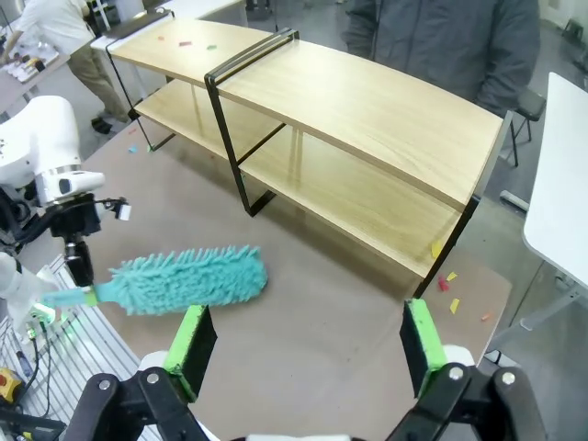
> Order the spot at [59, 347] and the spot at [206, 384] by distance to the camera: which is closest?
the spot at [206, 384]
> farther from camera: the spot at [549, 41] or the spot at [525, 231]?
the spot at [549, 41]
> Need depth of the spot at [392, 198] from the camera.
22.0 inches
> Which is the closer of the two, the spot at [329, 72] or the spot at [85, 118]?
the spot at [329, 72]
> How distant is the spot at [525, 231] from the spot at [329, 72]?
23.7 inches
